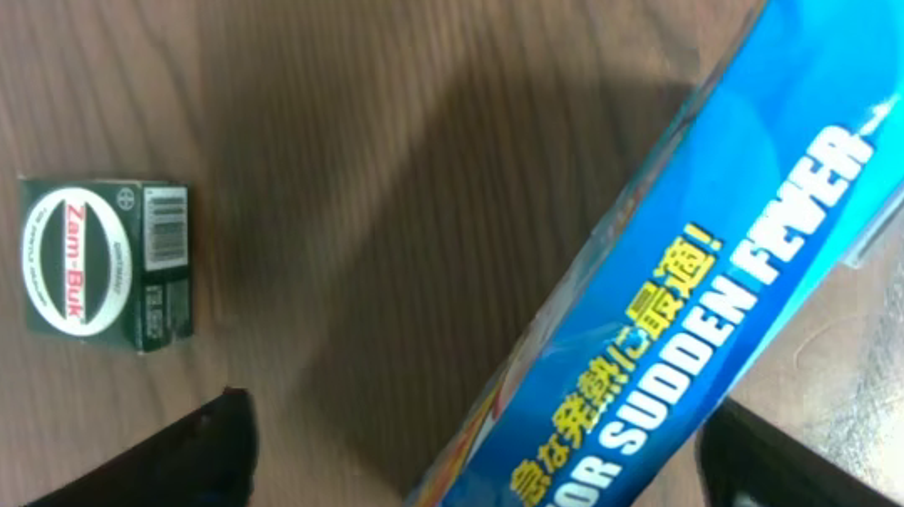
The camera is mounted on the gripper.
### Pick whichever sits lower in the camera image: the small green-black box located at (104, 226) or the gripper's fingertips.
The gripper's fingertips.

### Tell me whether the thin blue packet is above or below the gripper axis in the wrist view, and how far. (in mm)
58 mm up.

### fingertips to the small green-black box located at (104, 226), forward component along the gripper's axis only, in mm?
About 105 mm.

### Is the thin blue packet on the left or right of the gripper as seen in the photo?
Right.

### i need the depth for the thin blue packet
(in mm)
About 61 mm.

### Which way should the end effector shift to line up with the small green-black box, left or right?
Left.

